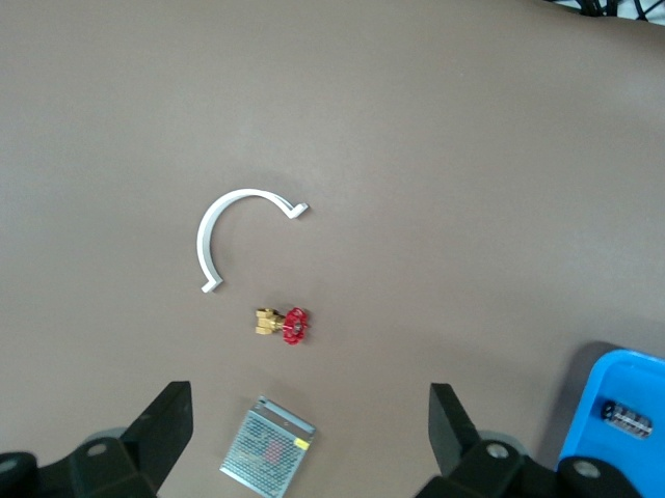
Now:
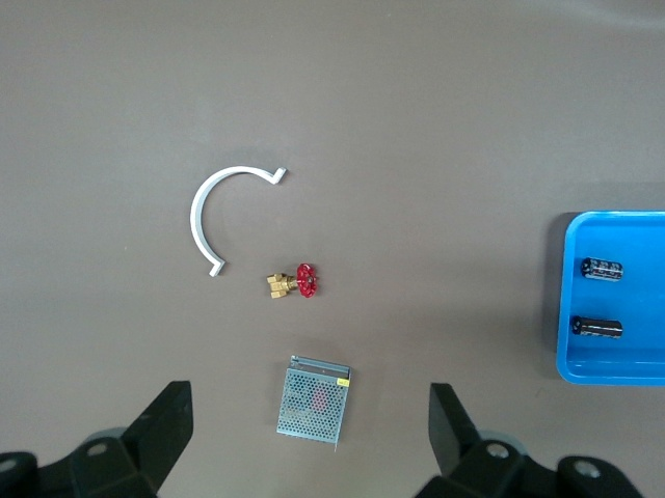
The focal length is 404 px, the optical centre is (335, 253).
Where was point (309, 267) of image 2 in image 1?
[301, 313]
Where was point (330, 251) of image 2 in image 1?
[330, 303]
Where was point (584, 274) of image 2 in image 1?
[603, 418]
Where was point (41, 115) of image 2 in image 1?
[94, 88]
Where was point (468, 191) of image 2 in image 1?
[494, 284]
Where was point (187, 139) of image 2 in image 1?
[220, 148]
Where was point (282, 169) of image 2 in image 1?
[303, 205]
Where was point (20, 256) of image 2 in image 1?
[38, 215]
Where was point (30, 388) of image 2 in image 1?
[11, 342]
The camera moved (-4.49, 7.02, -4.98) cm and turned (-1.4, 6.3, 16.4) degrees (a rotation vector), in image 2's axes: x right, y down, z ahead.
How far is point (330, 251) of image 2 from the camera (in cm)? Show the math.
In image 1: (330, 303)
Lens distortion: small
Without the rotation = (330, 303) rotated by (1.4, -6.3, -16.4) degrees = (299, 299)
Shift in y = 299 − 251 = 48 px
Pixels from centre = 299 − 253 = 46 px
Depth = (focal length × move down − pixels from centre × move ahead) ÷ shift = (404 × 7.02 − 46 × (-4.98)) ÷ 48 = (2836.08 − (-229.08)) ÷ 48 = 3065.16 ÷ 48 = 63.9 cm
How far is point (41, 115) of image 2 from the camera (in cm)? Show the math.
In image 1: (94, 88)
Lens distortion: small
Without the rotation = (94, 88) rotated by (1.4, -6.3, -16.4) degrees = (-16, 151)
Shift in x = -16 − 41 = -57 px
Pixels from centre = -16 − 335 = -351 px
Depth = (focal length × move right − pixels from centre × move ahead) ÷ shift = (404 × (-4.49) − (-351) × (-4.98)) ÷ (-57) = (-1813.96 − 1747.98) ÷ (-57) = -3561.94 ÷ (-57) = 62.5 cm
